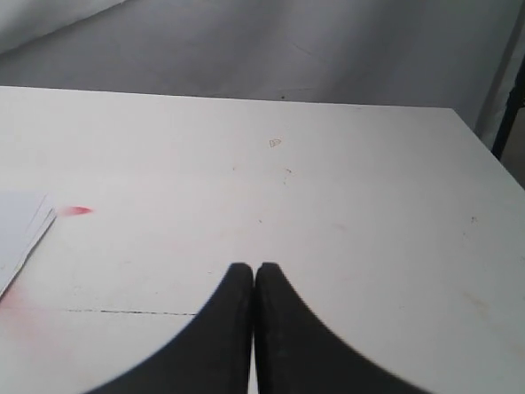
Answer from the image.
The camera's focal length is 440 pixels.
Input: how far left or right do the fingers have to go to be in line with the paper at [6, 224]
No need to be exact. Reply in plain English.
Output: Best guess: 22 cm to the left.
Input: What advance is still needed to bring the fingertips level with the paper? No need to be exact. Reply in plain English.
Output: 28 cm more.
